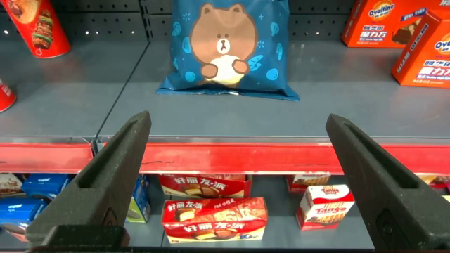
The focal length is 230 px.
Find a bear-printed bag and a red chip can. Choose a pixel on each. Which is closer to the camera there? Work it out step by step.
Bear-printed bag: pixel (228, 48), depth ≈ 27.0 cm
Red chip can: pixel (31, 13), depth ≈ 37.9 cm
Depths: 27.0 < 37.9
Answer: bear-printed bag
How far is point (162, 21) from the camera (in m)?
0.45
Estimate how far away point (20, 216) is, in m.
0.49
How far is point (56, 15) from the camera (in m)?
0.41
